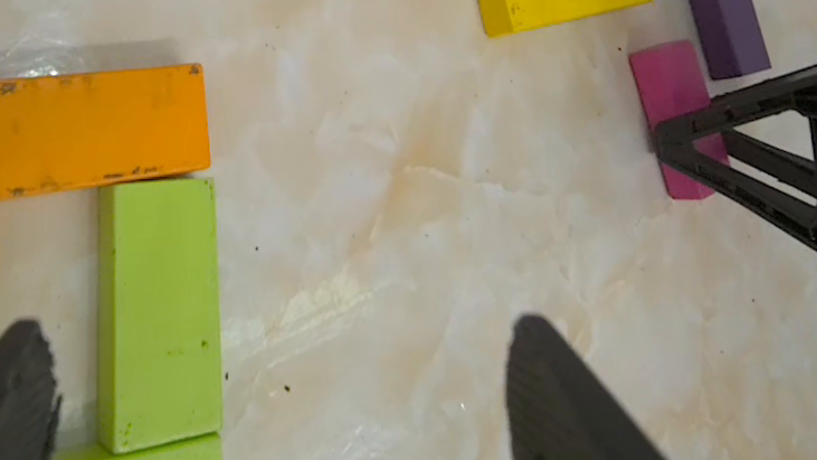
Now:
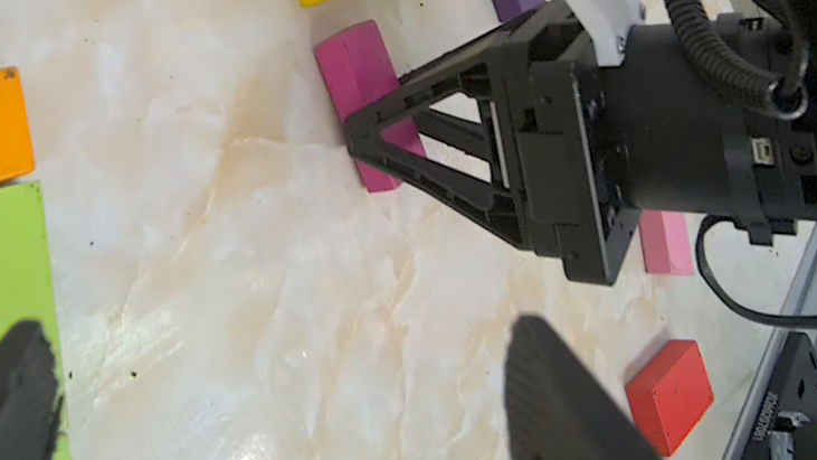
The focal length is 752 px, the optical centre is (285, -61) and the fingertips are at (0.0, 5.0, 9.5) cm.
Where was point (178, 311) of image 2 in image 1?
[336, 333]
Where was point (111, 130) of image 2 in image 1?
[283, 138]
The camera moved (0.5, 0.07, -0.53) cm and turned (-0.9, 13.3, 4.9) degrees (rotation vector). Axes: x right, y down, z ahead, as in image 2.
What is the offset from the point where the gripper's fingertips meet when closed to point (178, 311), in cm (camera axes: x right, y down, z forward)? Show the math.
In image 1: (336, 333)
Lens distortion: small, but non-square pixels can throw off triangulation
Depth by eye ≈ 24.1 cm
Right of the camera ≈ -3.4 cm
Down from the camera ≈ 11.2 cm
From the fingertips = (right, down, depth) − fingertips = (-3.4, 11.2, 24.1) − (0.0, 5.0, 9.5) = (-3.4, 6.2, 14.6) cm
If I closed now, would that point be between the fingertips? no
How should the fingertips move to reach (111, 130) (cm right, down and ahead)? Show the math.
In image 1: (283, 138)
Lens distortion: small
With the camera's turn undone = (283, 138) rotated by (0.9, -13.3, -4.9) degrees = (123, 137)
Parallax in x = 123 − 111 = 12 px
Pixels from centre = 123 − 285 = -162 px
Depth = (focal length × move right − pixels from centre × move ahead) ÷ parallax = (752 × 0.5 − (-162) × (-0.53)) ÷ 12 = (376 − 85.86) ÷ 12 = 290.14 ÷ 12 = 24.2 cm
Right of the camera ≈ -5.6 cm
Down from the camera ≈ 5.7 cm
From the fingertips = (right, down, depth) − fingertips = (-5.6, 5.7, 24.2) − (0.0, 5.0, 9.5) = (-5.6, 0.7, 14.7) cm
If I closed now, would that point be between the fingertips? no
